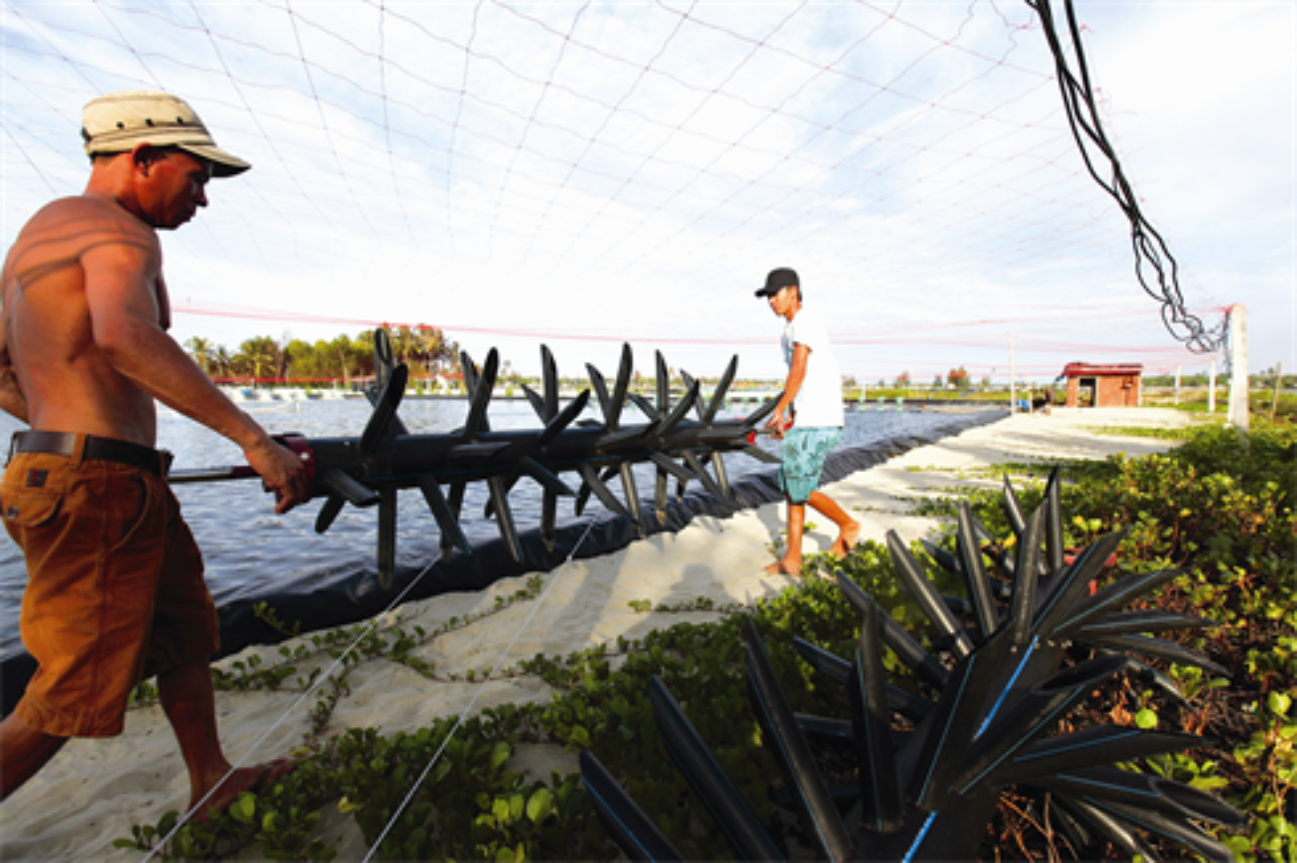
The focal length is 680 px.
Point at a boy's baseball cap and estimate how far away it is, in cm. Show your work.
Pixel: (152, 128)
Edges: (83, 109), (250, 165)
Size in pixels = √((250 − 83)² + (165 − 109)²) = 176 px
Actual size ≈ 25.0 cm
Distance from the camera = focal length × actual size / size in pixels = 680 × 25.0 / 176 = 96.6 cm
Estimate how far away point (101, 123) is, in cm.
96.8
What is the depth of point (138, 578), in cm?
99.4
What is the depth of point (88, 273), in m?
0.940
